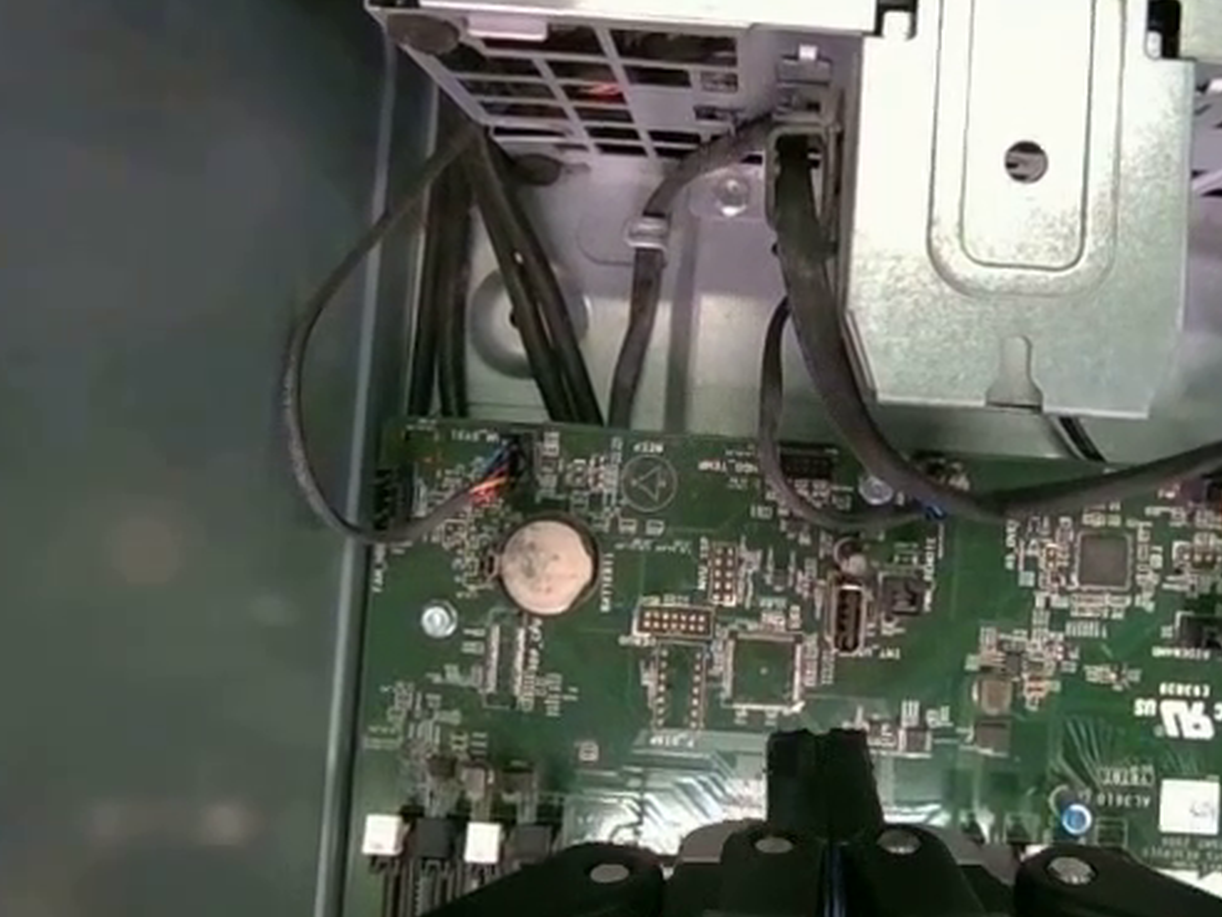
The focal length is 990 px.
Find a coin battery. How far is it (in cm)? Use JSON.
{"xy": [547, 560], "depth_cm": 21.2}
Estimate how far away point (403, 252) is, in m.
0.230
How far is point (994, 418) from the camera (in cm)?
23.5
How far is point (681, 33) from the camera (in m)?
0.152
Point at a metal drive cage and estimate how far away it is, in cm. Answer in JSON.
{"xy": [1022, 123], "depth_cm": 14.1}
